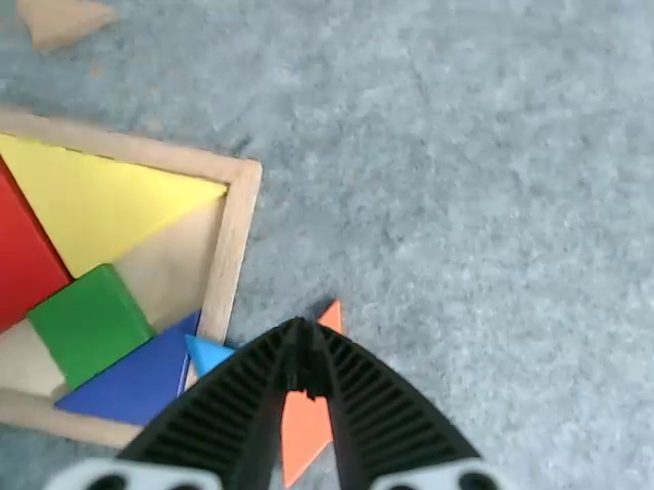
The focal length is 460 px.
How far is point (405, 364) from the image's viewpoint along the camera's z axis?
0.627ft

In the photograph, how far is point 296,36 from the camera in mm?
200

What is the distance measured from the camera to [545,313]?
0.193 m

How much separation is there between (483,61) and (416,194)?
0.216ft

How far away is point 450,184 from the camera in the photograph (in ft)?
0.641

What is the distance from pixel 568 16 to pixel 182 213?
187 mm

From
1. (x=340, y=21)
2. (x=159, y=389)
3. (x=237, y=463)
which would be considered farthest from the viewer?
(x=340, y=21)

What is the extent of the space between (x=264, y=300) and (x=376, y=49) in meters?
0.119

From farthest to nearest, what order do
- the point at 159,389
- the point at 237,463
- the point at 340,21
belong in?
the point at 340,21
the point at 159,389
the point at 237,463

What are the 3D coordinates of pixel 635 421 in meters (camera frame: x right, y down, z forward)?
(0.123, 0.073, 0.191)

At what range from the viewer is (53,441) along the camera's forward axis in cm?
18.4

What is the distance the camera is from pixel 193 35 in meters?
0.199

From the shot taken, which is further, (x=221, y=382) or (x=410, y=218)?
(x=410, y=218)

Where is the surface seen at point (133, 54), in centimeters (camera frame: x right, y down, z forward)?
(-8.7, -8.1, 19.7)

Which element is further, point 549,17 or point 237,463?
point 549,17

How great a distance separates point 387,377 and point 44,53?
0.200 m

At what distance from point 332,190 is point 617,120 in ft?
0.417

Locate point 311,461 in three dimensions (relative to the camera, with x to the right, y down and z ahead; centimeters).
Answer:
(-1.1, 8.7, 18.6)

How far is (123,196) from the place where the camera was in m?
0.184

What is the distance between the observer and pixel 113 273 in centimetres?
18.4

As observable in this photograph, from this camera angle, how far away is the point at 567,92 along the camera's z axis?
20.0 centimetres

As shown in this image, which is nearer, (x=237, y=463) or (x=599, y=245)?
(x=237, y=463)
